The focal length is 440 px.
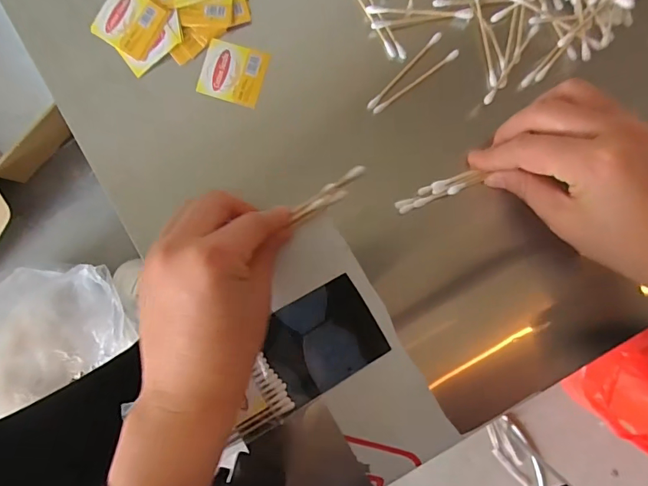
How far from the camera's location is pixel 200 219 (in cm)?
24.4

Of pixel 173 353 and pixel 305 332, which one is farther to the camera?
pixel 305 332

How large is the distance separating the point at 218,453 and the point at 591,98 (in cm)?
27.8

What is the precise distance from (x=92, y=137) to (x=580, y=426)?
0.851 meters

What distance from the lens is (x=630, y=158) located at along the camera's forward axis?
0.216 meters

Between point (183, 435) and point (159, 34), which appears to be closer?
point (183, 435)

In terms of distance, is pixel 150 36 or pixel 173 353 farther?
pixel 150 36

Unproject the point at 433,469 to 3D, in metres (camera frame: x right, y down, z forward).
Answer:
(0.183, 0.378, 0.735)

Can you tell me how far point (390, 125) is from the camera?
65.8 centimetres

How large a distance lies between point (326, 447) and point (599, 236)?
218 mm

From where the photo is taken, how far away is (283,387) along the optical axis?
0.290 meters

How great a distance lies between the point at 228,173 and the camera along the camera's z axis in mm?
582

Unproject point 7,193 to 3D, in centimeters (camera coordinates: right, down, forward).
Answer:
(-51.7, -8.1, 71.8)

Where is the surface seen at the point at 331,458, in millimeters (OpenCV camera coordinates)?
(5, 149, 303)

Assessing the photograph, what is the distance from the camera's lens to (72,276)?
53.7 cm

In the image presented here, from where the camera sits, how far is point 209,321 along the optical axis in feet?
0.721

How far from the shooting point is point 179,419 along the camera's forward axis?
8.38 inches

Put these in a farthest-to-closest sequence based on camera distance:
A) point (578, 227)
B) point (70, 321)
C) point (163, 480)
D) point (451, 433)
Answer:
point (70, 321) > point (451, 433) > point (578, 227) > point (163, 480)

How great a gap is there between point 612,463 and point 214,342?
809 millimetres

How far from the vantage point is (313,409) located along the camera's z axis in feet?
1.014

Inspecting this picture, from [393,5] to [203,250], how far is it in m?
0.226

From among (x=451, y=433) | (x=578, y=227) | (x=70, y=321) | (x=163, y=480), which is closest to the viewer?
(x=163, y=480)

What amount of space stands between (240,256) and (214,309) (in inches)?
1.14
